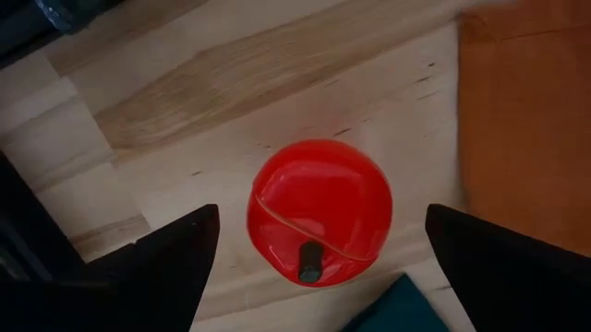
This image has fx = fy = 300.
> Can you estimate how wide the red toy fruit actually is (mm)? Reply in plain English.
Maybe 49 mm.
